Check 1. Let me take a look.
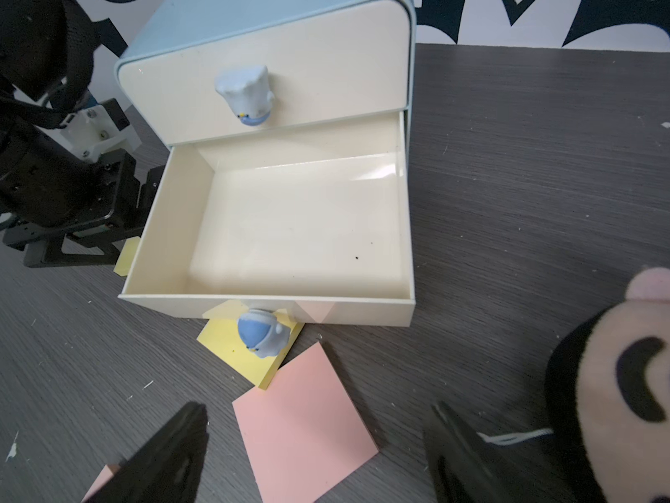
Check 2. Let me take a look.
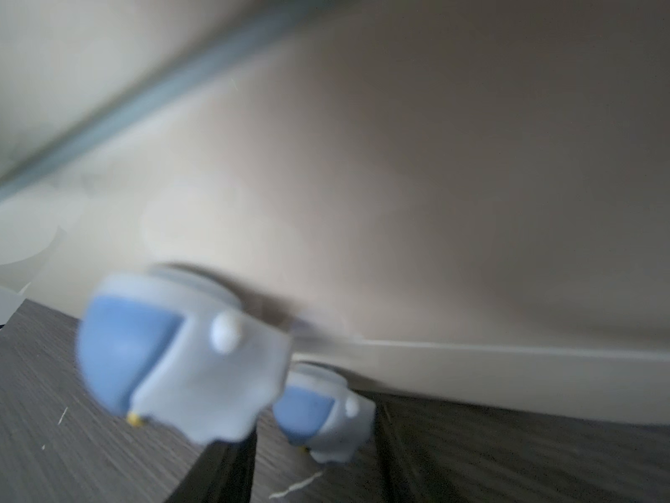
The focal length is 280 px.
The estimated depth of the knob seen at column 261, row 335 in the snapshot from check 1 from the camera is 15.4 cm.
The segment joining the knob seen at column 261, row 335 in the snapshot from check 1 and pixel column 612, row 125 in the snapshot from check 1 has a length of 35.5 cm.
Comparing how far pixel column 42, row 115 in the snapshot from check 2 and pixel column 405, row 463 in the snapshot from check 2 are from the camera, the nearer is pixel column 42, row 115 in the snapshot from check 2.
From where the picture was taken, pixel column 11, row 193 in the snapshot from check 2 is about 4.9 cm away.
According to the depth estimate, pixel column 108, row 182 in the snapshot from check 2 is 4.3 cm from the camera.
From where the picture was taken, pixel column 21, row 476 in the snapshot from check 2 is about 16.7 cm away.
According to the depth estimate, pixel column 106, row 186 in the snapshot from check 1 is 19.7 cm from the camera.
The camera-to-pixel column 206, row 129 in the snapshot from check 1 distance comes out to 18.5 cm.
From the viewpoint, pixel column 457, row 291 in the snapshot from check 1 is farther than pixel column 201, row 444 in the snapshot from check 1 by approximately 14.4 cm.
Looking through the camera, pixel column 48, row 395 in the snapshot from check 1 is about 24.5 cm away.
